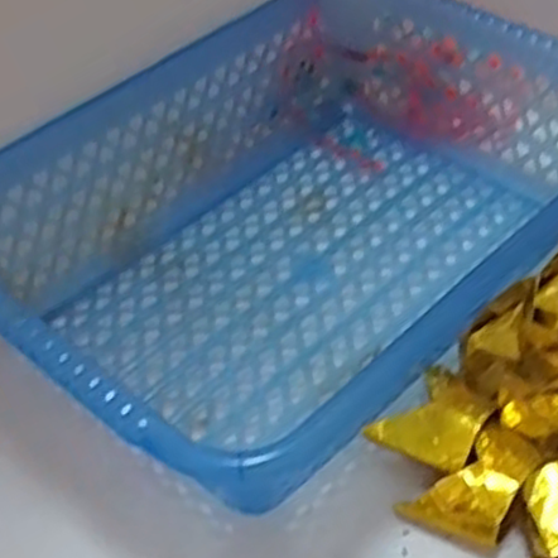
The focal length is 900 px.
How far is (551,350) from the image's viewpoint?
42.9 centimetres

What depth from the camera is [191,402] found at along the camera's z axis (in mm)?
430

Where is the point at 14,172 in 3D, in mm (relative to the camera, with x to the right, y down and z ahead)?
(-130, -52, 446)

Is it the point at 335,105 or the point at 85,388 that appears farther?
the point at 335,105

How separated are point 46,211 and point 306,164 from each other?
0.17 m

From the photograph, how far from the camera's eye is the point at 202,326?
465 mm

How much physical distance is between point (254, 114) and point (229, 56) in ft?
0.14

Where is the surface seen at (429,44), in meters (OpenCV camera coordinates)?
(0.091, -0.140, 0.541)

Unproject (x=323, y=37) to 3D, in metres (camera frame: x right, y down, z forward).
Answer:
(0.028, -0.151, 0.566)

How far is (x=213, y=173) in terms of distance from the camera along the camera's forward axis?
534 millimetres

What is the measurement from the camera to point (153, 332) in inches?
18.24

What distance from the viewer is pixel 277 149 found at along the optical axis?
22.03 inches

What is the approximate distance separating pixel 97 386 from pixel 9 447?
0.335ft

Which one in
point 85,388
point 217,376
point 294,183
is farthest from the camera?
point 294,183

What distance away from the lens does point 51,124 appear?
1.488 ft

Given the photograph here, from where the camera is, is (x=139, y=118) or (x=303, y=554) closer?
(x=303, y=554)

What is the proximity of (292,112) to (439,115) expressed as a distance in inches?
3.69

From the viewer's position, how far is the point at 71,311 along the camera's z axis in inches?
18.68

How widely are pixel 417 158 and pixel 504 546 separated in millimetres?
260

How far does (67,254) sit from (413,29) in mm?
249

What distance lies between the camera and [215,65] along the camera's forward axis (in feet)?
1.69

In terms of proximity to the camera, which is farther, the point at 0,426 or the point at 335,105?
the point at 335,105

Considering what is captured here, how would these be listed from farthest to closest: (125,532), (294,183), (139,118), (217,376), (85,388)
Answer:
(294,183), (139,118), (217,376), (125,532), (85,388)
